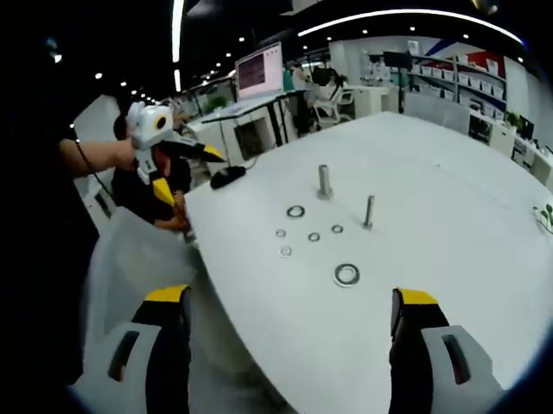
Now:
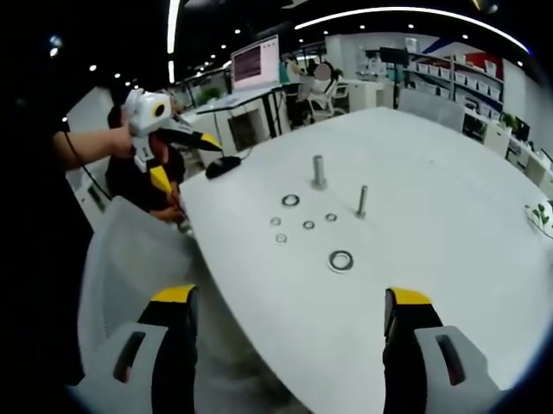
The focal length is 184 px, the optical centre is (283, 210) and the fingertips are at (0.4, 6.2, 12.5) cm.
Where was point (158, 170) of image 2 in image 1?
[161, 182]
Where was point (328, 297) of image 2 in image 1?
[333, 312]
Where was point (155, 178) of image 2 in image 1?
[158, 190]
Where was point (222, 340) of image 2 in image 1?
[223, 349]
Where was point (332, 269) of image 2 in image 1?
[337, 283]
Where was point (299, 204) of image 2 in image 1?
[304, 215]
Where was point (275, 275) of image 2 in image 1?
[279, 288]
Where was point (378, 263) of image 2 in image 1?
[385, 275]
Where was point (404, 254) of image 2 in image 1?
[412, 264]
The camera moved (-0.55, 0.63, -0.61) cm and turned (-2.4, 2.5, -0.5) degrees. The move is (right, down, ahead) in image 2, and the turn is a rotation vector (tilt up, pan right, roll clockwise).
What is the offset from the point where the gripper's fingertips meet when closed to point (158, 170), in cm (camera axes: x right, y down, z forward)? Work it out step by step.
In image 1: (161, 182)
Lens distortion: too large to triangulate
Depth by eye: about 23.1 cm
Right of the camera: about -19.3 cm
Down from the camera: about -6.2 cm
Offset = (right, down, depth) - fingertips = (-19.3, -6.2, 23.1) - (0.4, 6.2, 12.5) = (-19.7, -12.4, 10.6) cm
Between the fingers? no
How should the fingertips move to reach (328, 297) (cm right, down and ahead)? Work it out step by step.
In image 1: (333, 312)
Lens distortion: too large to triangulate
Depth by eye: about 20.6 cm
Right of the camera: about 5.7 cm
Down from the camera: about 11.0 cm
Offset = (right, down, depth) - fingertips = (5.7, 11.0, 20.6) - (0.4, 6.2, 12.5) = (5.3, 4.8, 8.1) cm
Between the fingers? no
